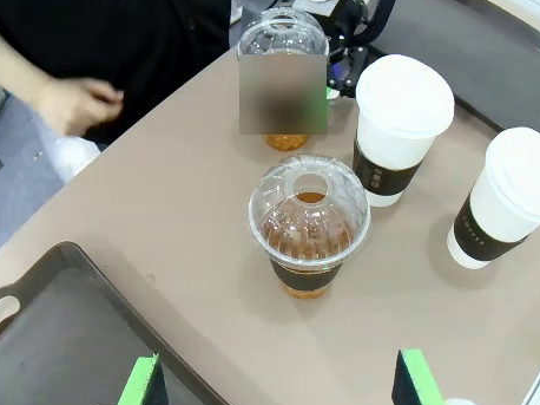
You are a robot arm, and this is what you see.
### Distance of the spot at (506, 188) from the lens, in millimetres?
310

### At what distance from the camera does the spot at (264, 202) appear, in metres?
0.313

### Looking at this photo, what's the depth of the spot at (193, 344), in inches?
16.6

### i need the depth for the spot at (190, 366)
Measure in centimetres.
38.9

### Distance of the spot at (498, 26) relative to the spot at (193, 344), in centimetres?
71.1

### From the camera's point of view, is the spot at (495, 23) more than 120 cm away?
no

